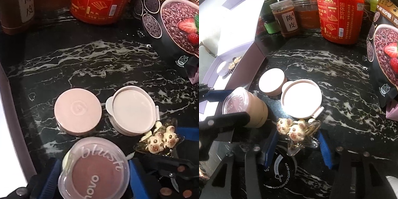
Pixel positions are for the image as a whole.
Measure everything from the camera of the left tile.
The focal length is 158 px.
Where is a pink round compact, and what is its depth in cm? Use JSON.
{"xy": [77, 114], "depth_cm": 16.2}
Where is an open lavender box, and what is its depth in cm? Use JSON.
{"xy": [2, 97], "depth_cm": 11.9}
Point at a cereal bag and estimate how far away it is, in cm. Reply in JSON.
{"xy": [181, 18], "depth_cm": 17.0}
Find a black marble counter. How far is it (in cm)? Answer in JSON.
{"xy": [99, 61], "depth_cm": 21.7}
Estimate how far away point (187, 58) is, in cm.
21.4
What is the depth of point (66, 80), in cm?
19.7
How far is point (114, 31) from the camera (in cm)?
24.7
